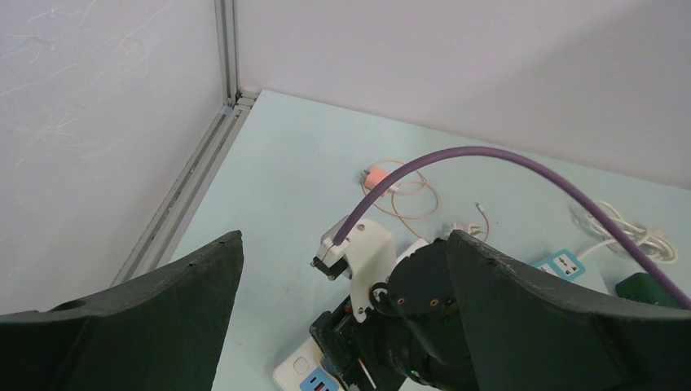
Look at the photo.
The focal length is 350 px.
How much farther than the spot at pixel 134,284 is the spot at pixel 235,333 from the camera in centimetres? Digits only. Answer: 35.7
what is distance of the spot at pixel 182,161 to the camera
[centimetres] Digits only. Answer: 64.8
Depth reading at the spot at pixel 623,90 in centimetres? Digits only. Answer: 69.7
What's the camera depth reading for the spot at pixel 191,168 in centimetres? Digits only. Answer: 66.2
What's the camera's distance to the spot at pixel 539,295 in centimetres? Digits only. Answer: 8.0
